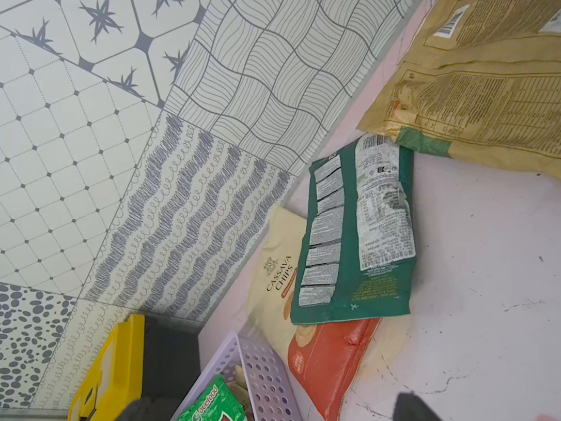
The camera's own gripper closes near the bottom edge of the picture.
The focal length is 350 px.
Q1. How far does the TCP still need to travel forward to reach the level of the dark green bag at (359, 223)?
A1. The dark green bag is 34.1 cm ahead.

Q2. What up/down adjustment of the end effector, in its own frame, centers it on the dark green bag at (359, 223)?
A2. Go 11.9 cm down.

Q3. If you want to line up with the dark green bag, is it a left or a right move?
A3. Confirmed: right.

